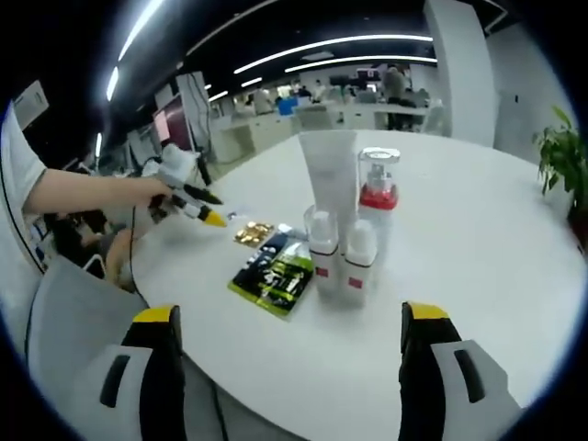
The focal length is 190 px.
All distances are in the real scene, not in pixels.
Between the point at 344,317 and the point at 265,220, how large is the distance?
0.875 ft

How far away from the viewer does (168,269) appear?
0.347 metres

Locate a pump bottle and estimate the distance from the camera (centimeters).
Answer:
(377, 197), 17.0 centimeters

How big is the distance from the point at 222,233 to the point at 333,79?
5.160 m

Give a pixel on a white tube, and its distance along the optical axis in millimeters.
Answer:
(330, 179), 199 millimeters

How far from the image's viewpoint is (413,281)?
21.8 cm

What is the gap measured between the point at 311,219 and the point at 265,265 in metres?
0.155

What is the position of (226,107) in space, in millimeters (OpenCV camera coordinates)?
(-1699, -3002, 4330)

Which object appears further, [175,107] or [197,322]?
[175,107]

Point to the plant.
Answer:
(561, 156)

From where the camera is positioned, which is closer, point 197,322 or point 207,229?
point 197,322

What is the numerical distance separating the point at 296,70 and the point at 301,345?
18.496 feet

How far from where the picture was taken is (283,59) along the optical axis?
3.811 meters

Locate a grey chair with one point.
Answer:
[64, 339]

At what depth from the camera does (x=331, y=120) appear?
70.34 inches

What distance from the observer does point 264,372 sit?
0.553 ft

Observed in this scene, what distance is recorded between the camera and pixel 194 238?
422mm

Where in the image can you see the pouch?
[272,274]

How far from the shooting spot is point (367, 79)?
11.590 ft

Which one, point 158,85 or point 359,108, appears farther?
point 359,108

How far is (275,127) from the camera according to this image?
2525 mm

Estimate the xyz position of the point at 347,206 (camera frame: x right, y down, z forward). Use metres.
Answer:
(0.062, -0.016, 0.205)

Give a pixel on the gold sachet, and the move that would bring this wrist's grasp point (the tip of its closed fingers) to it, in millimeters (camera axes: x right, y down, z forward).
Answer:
(254, 231), offset (-86, -34, 264)
